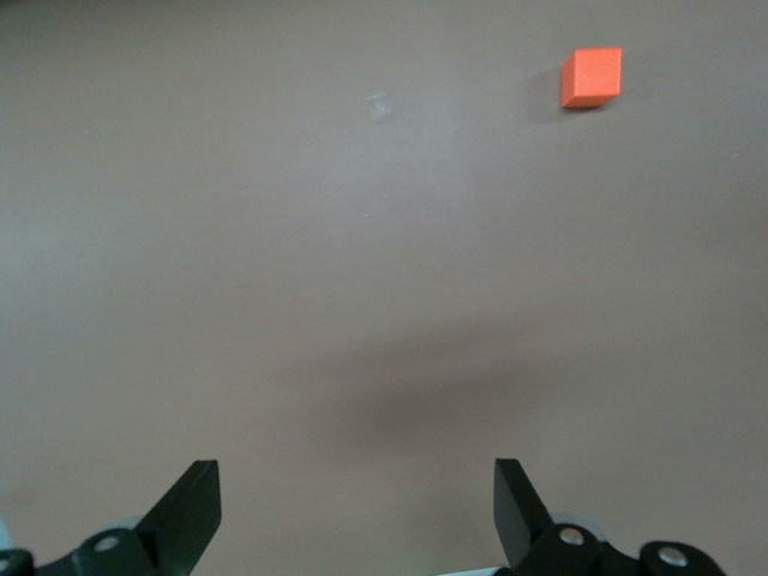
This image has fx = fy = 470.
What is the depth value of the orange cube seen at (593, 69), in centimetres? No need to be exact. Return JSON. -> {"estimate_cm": 50}
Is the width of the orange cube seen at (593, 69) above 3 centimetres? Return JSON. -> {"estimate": true}
